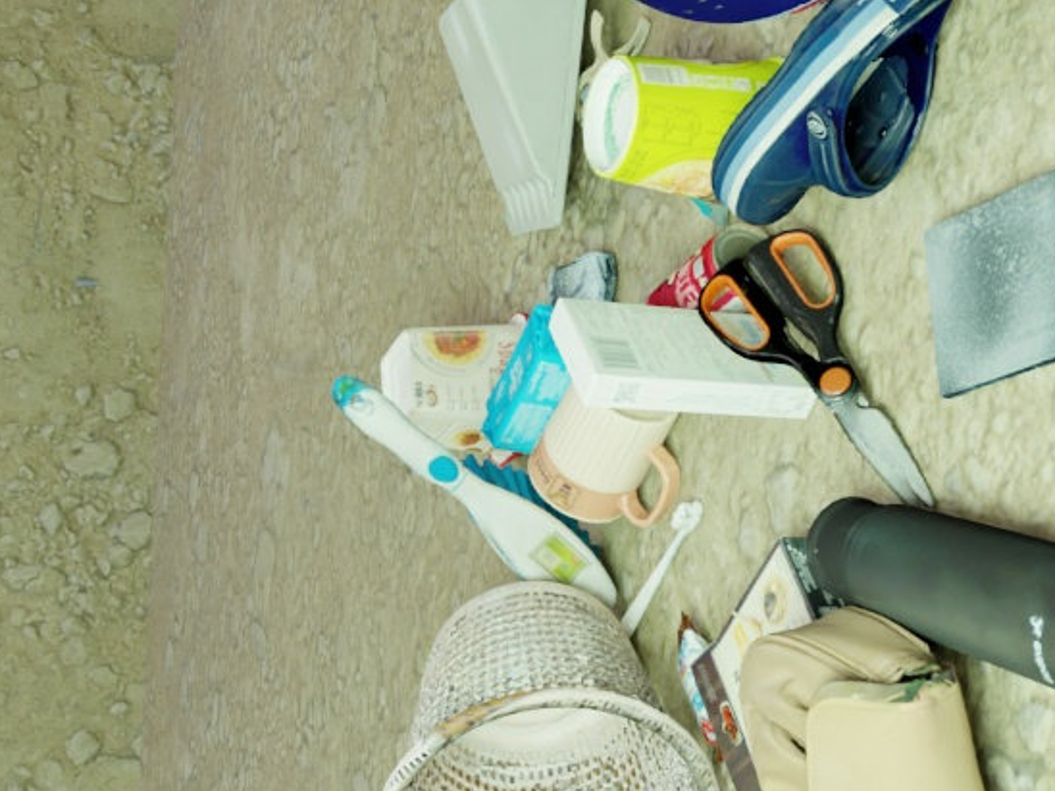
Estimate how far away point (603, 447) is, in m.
1.25
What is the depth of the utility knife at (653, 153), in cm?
131.4
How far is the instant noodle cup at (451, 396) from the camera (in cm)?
150.5
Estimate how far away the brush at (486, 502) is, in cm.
126.7
